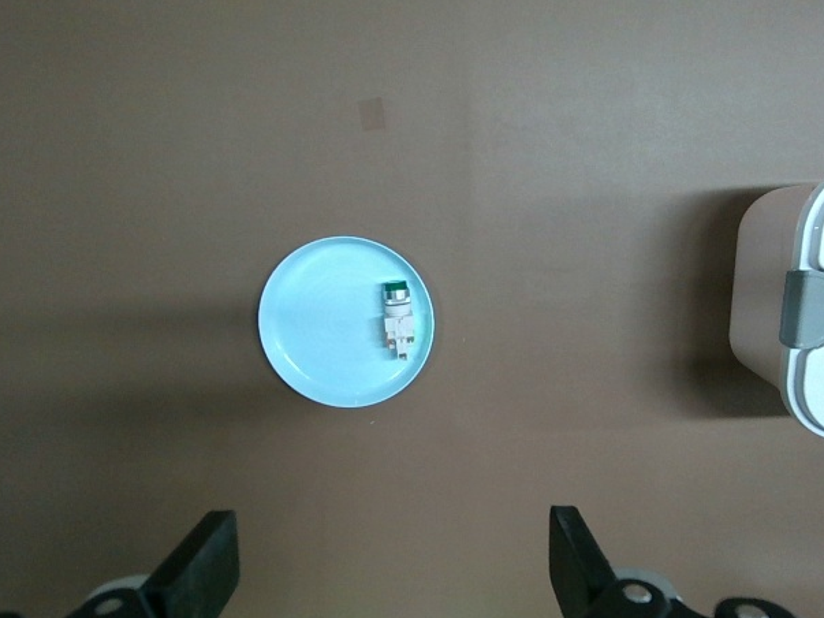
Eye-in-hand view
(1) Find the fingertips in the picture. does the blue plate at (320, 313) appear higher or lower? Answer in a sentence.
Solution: The blue plate at (320, 313) is higher in the picture.
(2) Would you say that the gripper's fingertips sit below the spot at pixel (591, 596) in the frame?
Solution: No.
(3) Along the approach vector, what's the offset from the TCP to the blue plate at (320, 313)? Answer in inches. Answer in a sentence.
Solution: The along-axis distance from the fingertips to the blue plate at (320, 313) works out to 16.3 in.
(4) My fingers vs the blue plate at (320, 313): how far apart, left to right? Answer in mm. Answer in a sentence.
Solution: The left-right offset of the blue plate at (320, 313) with respect to the end effector is 108 mm left.
